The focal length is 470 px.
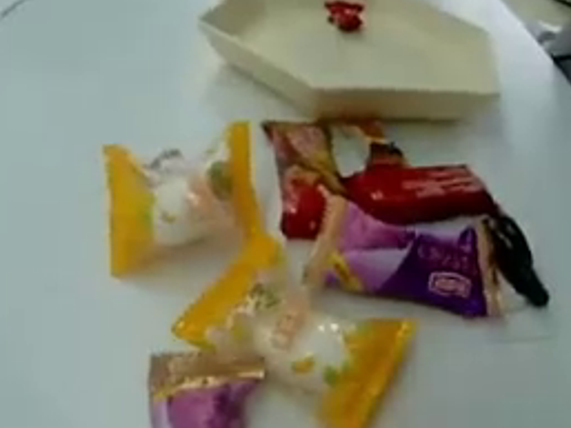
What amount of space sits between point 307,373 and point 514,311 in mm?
104

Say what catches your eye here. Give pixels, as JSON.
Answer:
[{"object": "cream hexagonal tray", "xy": [425, 80]}]

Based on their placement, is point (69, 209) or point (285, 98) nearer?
point (69, 209)

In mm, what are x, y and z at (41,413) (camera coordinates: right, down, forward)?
(-83, 69, 136)

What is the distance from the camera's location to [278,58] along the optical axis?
0.32 meters

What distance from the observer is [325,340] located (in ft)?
0.49

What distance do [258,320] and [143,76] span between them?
0.703 ft

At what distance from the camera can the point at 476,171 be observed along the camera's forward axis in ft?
0.84

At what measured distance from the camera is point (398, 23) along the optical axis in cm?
37.7

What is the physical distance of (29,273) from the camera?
17.8 centimetres

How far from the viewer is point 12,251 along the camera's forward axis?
0.607ft

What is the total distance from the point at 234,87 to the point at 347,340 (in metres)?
0.19

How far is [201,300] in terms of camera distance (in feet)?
0.51

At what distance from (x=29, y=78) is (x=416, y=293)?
11.62 inches

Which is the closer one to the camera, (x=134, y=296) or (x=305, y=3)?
(x=134, y=296)

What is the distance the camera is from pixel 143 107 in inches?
10.68

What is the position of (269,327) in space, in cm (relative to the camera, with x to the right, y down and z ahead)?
(-0.5, 3.7, 15.1)

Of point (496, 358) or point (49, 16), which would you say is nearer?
point (496, 358)
